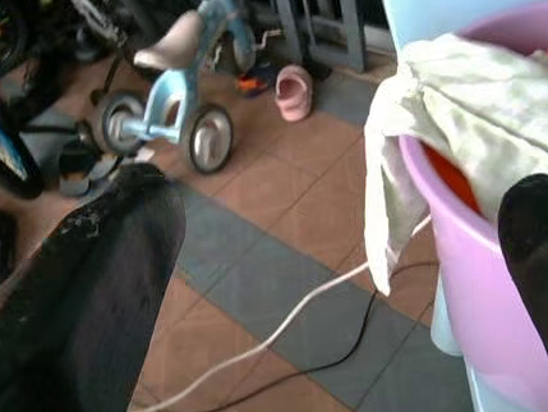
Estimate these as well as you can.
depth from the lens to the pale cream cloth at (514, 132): 0.366 m.
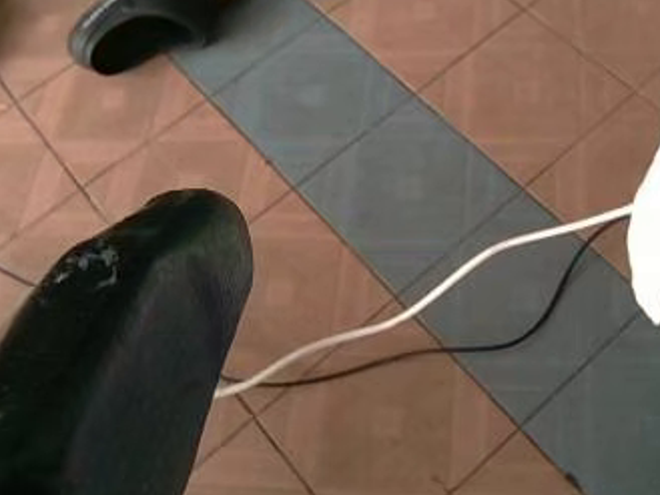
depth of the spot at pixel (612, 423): 0.802 m.
